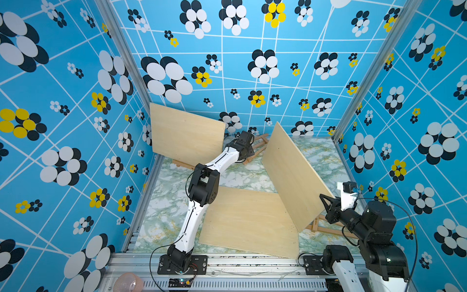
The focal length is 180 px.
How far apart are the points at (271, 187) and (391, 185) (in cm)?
54.4
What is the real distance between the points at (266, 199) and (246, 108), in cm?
55.2
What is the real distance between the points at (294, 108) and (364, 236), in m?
0.785
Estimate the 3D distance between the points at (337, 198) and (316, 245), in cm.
32.1
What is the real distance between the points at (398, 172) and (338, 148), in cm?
45.6
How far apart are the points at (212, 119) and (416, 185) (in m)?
0.887
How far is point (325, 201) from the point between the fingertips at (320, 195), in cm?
2.5
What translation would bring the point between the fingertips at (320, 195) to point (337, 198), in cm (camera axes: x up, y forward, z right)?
0.2, -6.1, 3.0
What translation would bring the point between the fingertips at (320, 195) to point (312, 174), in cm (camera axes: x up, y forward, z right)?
7.8, 1.6, -2.4
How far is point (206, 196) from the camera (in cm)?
62.3
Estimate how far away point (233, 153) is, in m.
0.750
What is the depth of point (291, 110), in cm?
110.9
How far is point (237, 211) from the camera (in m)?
0.895
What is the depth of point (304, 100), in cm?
105.7
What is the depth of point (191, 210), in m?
0.641
